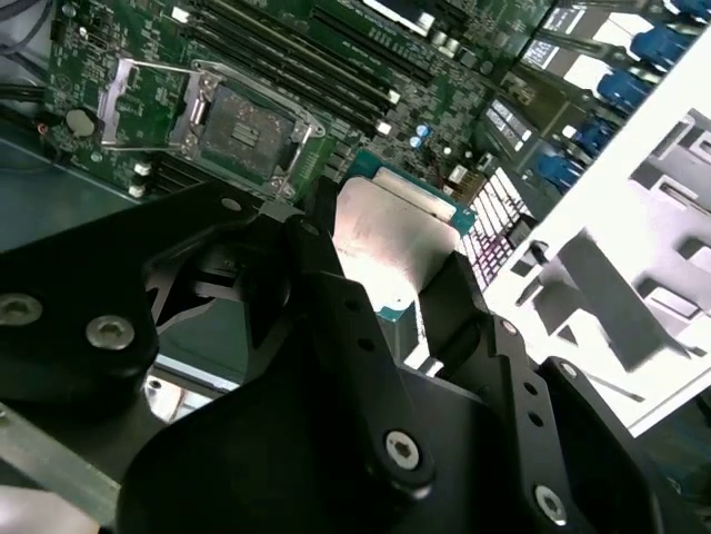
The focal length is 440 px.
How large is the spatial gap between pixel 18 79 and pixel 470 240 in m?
0.358

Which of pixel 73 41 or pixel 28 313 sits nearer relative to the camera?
pixel 28 313

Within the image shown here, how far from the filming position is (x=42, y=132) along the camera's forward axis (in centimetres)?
31.8

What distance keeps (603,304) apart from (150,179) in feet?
1.175

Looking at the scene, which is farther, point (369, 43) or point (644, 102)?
point (369, 43)

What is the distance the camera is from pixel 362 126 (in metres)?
0.319

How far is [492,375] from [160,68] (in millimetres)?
302

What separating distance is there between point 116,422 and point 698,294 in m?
0.483

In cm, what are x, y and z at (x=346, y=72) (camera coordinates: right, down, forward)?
(-0.6, -13.1, 30.1)

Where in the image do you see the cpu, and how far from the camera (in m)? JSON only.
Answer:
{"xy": [389, 250], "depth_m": 0.151}

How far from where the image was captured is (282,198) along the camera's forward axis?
0.355 m

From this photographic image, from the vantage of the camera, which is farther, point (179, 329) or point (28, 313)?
point (179, 329)

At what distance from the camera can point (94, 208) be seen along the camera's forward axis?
1.074 ft

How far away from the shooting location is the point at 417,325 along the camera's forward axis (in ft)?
0.996

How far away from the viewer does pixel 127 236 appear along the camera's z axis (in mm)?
83

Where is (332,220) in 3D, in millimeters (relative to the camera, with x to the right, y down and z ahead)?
(-6, -13, 130)

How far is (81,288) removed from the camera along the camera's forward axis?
6.8 centimetres

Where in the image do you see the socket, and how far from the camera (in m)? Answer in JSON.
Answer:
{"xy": [247, 124], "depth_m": 0.323}

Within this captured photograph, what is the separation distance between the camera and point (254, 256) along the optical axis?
0.351 ft
